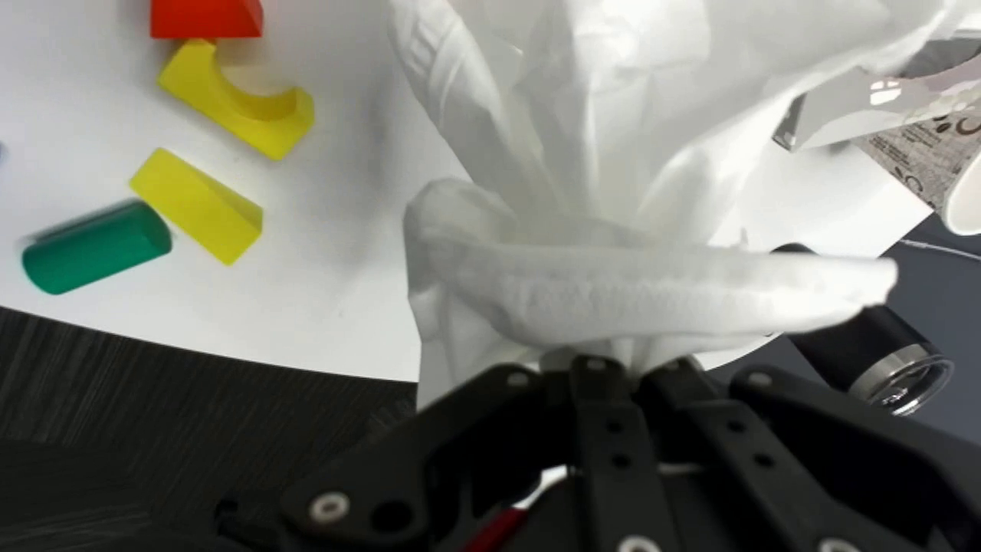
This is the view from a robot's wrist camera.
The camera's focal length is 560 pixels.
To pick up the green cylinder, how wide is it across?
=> 0.033m
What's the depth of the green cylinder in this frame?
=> 0.290m
